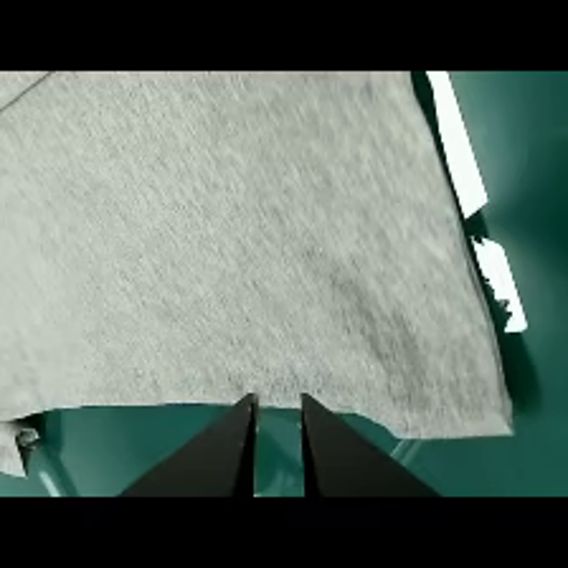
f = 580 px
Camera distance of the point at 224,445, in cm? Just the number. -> 15.3
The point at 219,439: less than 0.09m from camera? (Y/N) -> N.
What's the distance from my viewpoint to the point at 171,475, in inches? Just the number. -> 5.3
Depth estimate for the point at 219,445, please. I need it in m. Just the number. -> 0.153
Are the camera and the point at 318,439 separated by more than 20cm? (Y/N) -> N.
